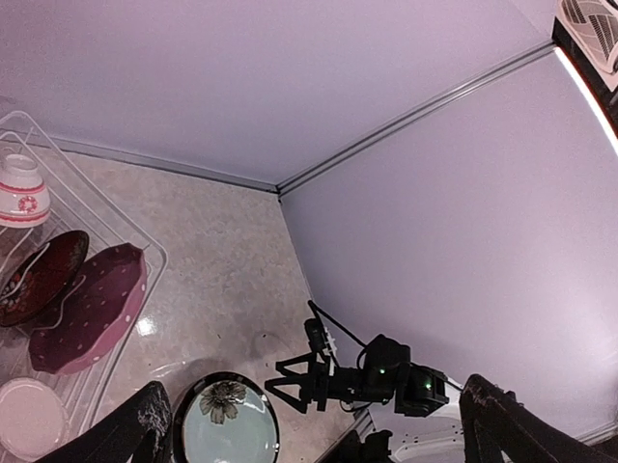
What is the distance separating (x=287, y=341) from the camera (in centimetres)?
76.9

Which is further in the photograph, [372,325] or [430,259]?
[372,325]

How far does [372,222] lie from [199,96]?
1.907ft

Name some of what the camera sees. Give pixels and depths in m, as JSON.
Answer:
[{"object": "pink plate", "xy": [92, 309], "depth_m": 0.334}, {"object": "red-white bowl", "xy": [21, 183], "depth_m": 0.295}, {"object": "dark red plate", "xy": [39, 280], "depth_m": 0.327}]

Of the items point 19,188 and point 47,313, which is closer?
point 19,188

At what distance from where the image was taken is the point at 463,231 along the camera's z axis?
0.818 metres

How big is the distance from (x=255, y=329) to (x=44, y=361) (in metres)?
0.466

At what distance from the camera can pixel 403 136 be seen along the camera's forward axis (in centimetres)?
90.6

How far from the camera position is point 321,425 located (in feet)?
2.387

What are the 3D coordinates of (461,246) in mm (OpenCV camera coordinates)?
(387, 37, 818)

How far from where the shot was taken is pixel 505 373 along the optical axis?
73.2 cm

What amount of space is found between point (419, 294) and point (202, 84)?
0.720 meters

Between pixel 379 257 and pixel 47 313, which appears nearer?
pixel 47 313

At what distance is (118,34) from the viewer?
1.145 feet

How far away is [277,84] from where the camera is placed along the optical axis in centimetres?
59.6

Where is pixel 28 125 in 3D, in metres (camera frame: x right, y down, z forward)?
(-0.465, -0.175, 0.409)

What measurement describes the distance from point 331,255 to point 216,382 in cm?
57.3

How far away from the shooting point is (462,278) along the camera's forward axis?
81.3 cm
